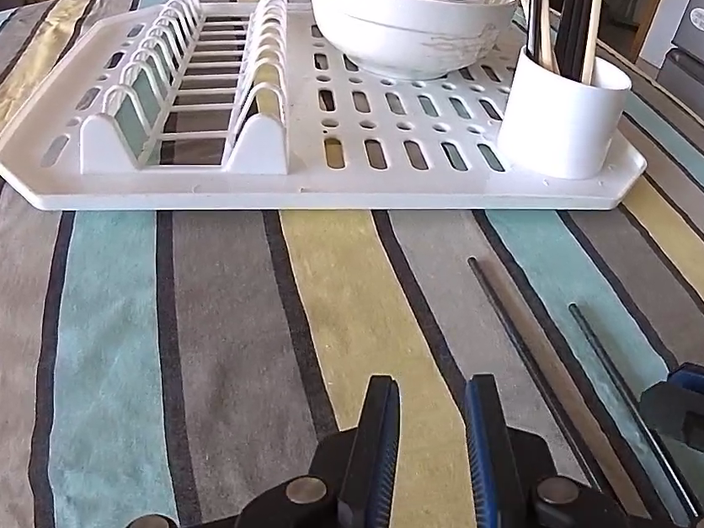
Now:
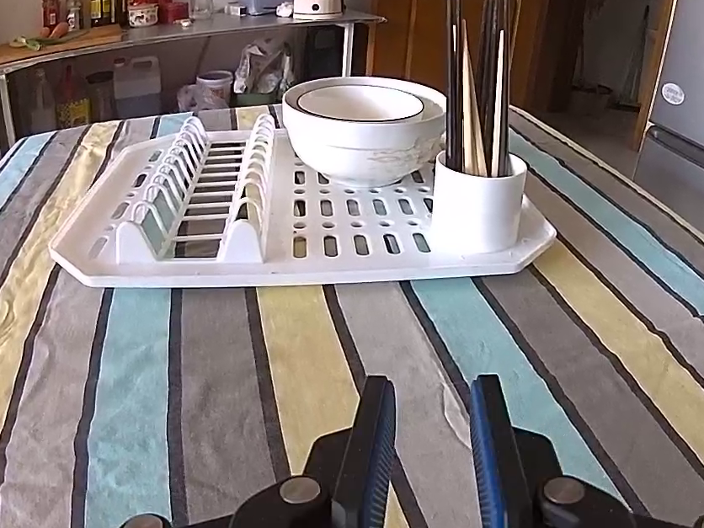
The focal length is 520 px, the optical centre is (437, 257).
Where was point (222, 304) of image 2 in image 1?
[232, 234]
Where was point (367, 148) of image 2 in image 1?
[420, 30]
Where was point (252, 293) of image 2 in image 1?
[273, 219]
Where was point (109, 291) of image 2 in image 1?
[68, 216]
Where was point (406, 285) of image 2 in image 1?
[480, 215]
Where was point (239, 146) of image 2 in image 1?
[241, 20]
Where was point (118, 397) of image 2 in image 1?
[87, 389]
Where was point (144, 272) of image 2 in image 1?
[118, 187]
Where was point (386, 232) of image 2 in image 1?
[444, 140]
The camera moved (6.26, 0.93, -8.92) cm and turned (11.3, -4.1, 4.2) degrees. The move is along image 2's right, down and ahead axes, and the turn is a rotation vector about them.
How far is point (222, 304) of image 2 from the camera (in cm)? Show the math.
Match in image 1: (232, 234)
Lens distortion: too large to triangulate
Depth ~ 31.5 cm
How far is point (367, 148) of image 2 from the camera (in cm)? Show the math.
Match in image 1: (420, 30)
Lens distortion: too large to triangulate
Depth ~ 41.4 cm
